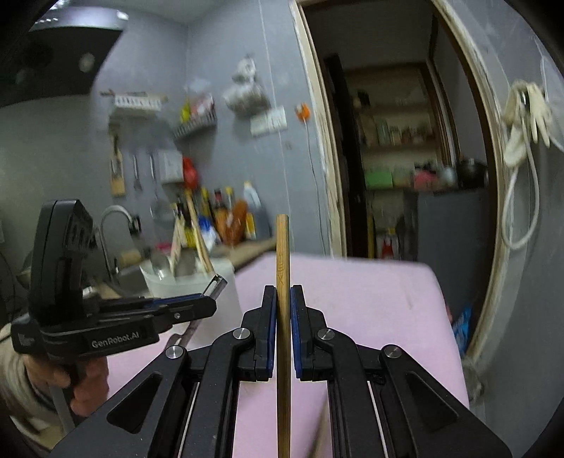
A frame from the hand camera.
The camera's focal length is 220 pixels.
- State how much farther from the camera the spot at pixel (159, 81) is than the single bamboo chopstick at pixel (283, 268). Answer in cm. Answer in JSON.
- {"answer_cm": 72}
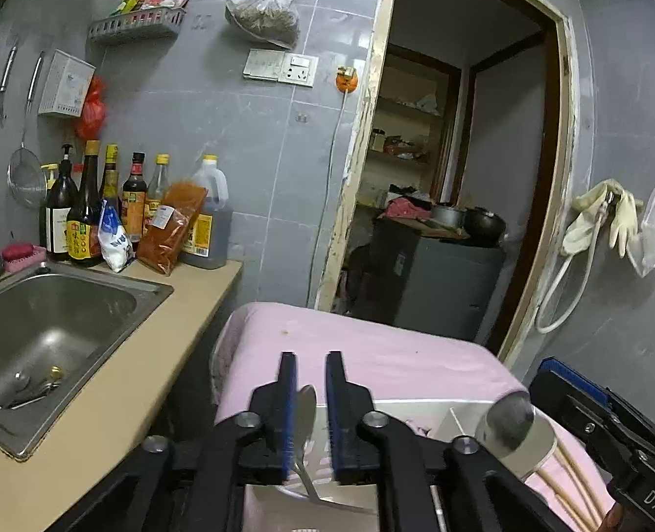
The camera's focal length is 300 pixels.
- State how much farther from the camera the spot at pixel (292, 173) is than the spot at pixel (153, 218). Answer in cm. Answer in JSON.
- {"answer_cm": 11}
